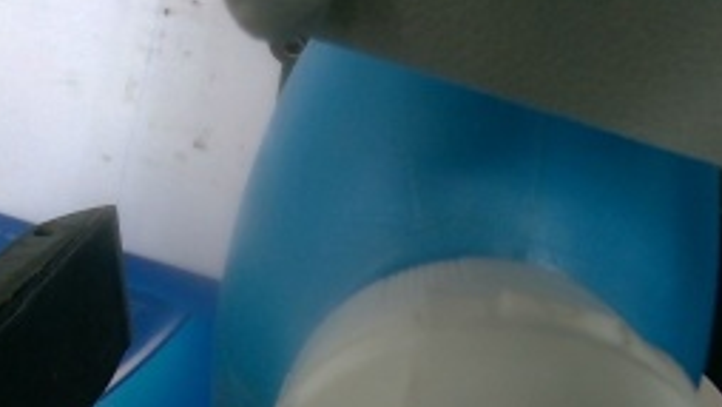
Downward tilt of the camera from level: 75 deg
